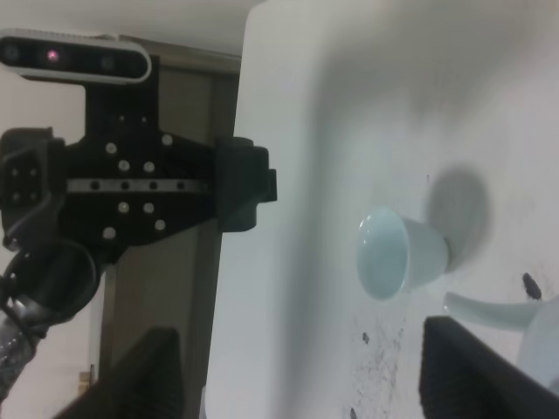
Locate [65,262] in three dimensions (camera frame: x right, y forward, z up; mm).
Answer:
(-112, 279, -27)

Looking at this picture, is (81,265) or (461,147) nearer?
(81,265)

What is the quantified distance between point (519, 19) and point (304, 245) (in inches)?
11.23

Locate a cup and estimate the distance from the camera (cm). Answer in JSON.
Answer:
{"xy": [397, 253], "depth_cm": 32.6}

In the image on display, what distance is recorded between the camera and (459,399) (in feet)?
0.330

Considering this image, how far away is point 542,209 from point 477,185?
0.154 feet

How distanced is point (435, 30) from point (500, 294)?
0.567ft

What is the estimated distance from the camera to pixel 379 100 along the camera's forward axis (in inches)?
15.76

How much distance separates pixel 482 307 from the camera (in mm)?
202

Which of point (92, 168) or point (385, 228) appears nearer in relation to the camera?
point (92, 168)

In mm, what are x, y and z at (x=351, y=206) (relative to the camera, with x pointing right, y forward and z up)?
(57, 431, 3)

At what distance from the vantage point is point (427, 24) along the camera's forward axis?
35.3 centimetres

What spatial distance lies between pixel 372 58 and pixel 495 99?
142 millimetres

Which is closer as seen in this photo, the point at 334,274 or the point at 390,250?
the point at 390,250

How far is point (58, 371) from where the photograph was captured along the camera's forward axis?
117.3 centimetres

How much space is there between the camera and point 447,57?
13.07 inches

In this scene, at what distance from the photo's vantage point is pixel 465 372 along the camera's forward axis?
98 millimetres

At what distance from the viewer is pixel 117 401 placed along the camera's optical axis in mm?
88
